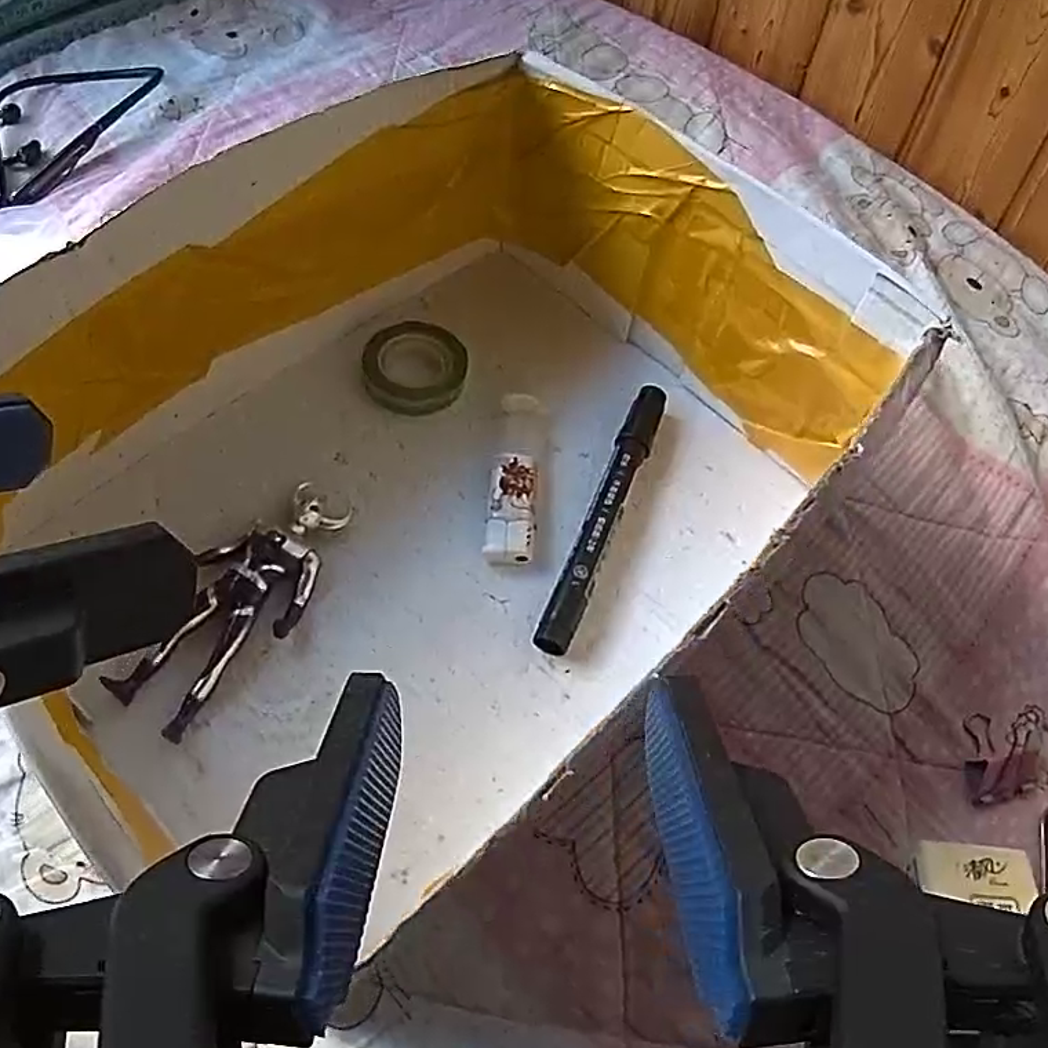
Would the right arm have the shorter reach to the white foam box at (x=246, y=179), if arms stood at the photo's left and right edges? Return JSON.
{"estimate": "no"}
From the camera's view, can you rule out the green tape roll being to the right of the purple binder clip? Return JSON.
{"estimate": "yes"}
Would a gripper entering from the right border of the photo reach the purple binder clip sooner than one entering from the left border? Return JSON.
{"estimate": "yes"}
